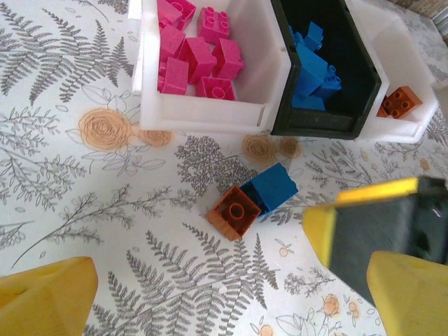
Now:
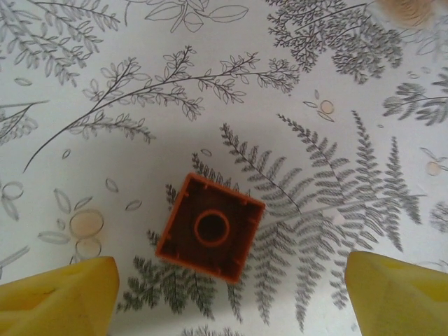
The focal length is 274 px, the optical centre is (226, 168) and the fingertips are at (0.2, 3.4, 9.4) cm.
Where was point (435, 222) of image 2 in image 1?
[287, 287]
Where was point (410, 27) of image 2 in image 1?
[263, 167]
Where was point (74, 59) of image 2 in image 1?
[55, 195]
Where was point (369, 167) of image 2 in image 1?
[242, 253]
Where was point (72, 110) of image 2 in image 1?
[50, 226]
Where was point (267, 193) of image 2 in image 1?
[175, 274]
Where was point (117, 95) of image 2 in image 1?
[80, 215]
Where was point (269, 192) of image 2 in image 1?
[176, 273]
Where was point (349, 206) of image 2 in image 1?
[230, 279]
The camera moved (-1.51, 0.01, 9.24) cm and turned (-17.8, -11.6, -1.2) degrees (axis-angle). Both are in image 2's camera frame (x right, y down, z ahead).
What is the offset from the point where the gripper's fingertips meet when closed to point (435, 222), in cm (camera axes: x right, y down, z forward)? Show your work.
Match in image 1: (287, 287)
Lens distortion: small
With the camera's turn undone = (287, 287) rotated by (17.8, 11.6, 1.2) degrees = (340, 201)
Shift in x = 340 - 435 = -95 px
Pixels from centre = 340 - 226 = 114 px
Depth = (focal length * move right - pixels from centre * move ahead) / shift = (274 * (-1.51) - 114 * 9.24) / (-95) = (-413.74 - 1053.36) / (-95) = -1467.1 / (-95) = 15.4 cm
Right of the camera ~ 11.9 cm
Down from the camera ~ 3.1 cm
Offset = (right, down, depth) - fingertips = (11.9, 3.1, 15.4) - (0.2, 3.4, 9.4) = (11.7, -0.3, 6.0) cm
Between the fingers? no
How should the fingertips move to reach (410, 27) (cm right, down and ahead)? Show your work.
Match in image 1: (263, 167)
Lens distortion: small
With the camera's turn undone = (263, 167) rotated by (17.8, 11.6, 1.2) degrees = (327, 78)
Shift in x = 327 - 410 = -83 px
Pixels from centre = 327 - 226 = 101 px
Depth = (focal length * move right - pixels from centre * move ahead) / shift = (274 * (-1.51) - 101 * 9.24) / (-83) = (-413.74 - 933.24) / (-83) = -1346.98 / (-83) = 16.2 cm
Right of the camera ~ 11.0 cm
Down from the camera ~ -8.4 cm
Offset = (right, down, depth) - fingertips = (11.0, -8.4, 16.2) - (0.2, 3.4, 9.4) = (10.8, -11.8, 6.8) cm
Between the fingers? no
